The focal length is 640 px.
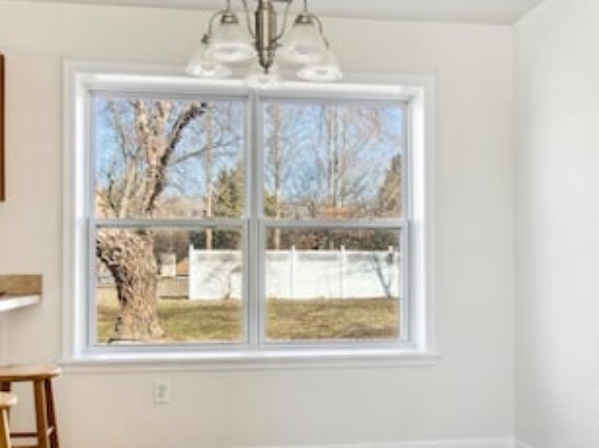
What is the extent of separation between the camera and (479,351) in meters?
3.82

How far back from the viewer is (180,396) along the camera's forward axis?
3.58 m

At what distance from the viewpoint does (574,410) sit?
3.20 meters

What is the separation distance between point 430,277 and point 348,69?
133 cm

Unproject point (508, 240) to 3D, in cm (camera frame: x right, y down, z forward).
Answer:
(127, 10, 388)

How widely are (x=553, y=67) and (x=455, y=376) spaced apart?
1846 millimetres

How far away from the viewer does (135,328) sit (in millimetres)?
3768

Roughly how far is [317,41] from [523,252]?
2.17 meters

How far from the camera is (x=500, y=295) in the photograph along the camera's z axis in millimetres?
3857

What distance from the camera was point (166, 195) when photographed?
12.6 feet

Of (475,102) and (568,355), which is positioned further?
(475,102)

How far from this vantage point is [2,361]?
348 centimetres

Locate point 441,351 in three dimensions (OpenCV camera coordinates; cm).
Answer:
(85, 77, 379)

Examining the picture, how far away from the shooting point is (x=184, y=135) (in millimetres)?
3844

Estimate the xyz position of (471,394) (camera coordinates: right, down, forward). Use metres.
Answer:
(1.03, 1.03, 3.80)

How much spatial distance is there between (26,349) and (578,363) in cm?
293

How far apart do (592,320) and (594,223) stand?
0.47 meters

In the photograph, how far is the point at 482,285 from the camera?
3.84 meters

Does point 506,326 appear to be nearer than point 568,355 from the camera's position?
No

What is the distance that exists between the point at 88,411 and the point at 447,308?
7.06ft
